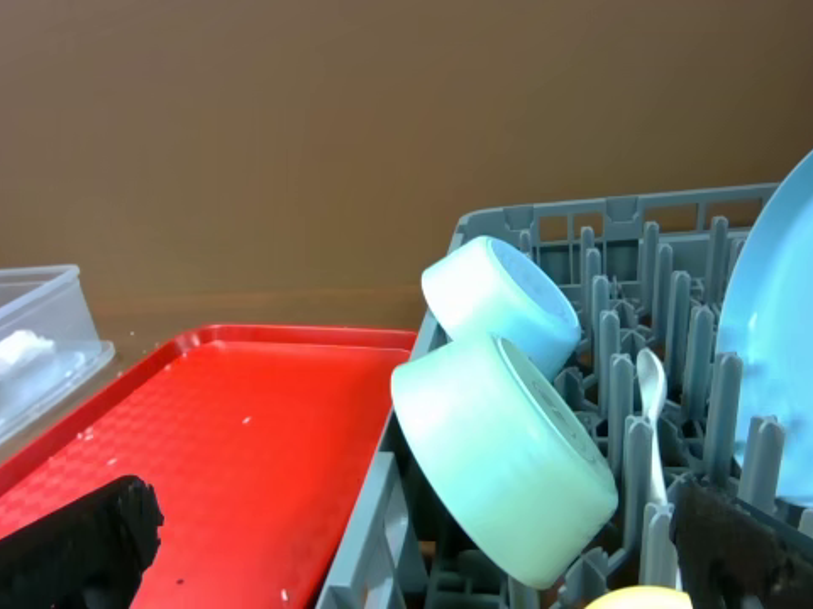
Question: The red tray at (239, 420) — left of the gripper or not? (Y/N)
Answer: Y

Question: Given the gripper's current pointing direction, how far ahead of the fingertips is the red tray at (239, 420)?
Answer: approx. 0.299 metres

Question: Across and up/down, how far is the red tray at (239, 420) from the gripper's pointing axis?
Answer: left 0.145 metres, then down 0.205 metres

